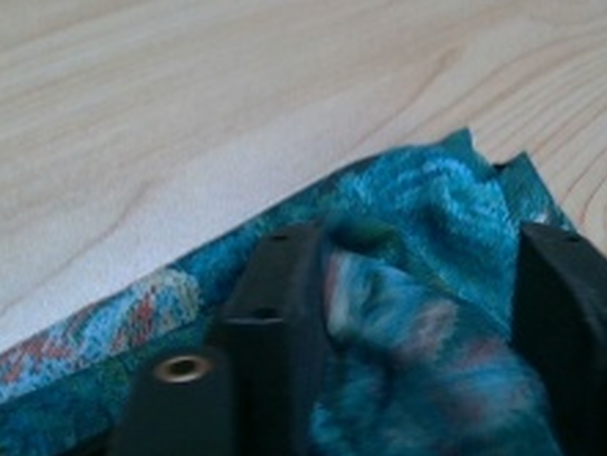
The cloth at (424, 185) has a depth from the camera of 136 mm.
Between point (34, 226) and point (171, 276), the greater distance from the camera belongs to point (34, 226).
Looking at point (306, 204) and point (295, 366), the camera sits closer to point (295, 366).
